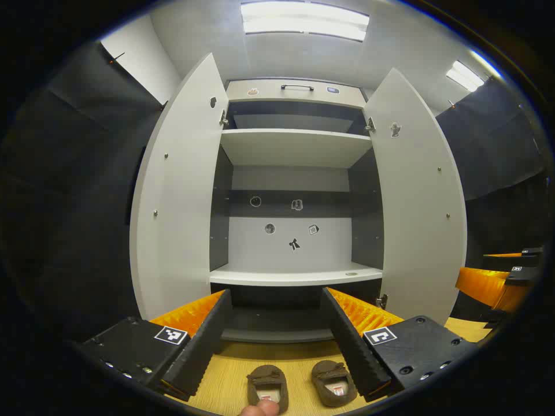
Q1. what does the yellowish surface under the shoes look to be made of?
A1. It looks like wood or a wood-effect laminate.

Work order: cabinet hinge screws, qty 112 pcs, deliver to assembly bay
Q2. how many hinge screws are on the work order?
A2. 112 pcs

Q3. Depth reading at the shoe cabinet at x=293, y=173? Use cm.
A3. 73.5

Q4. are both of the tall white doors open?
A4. Yes, both doors are swung open.

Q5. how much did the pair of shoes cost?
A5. Can't tell from the photo.

